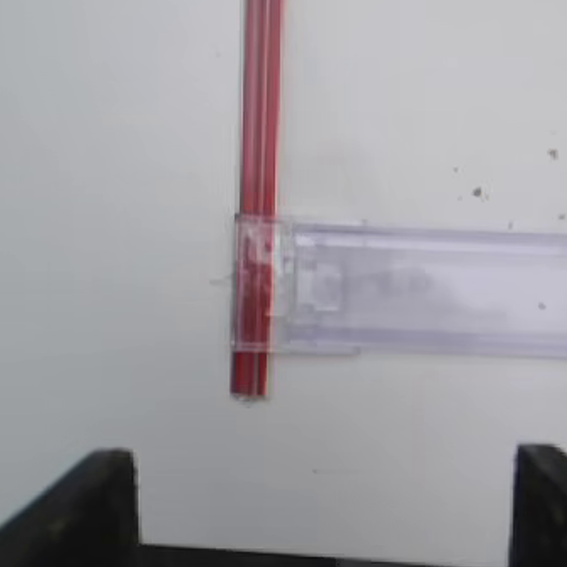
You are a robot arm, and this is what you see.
Tell me how far the end effector's fingertips are from the red strip.
A: 12.3 centimeters
B: 1.6 centimeters
C: 6.2 centimeters
D: 3.1 centimeters
A: 12.3 centimeters
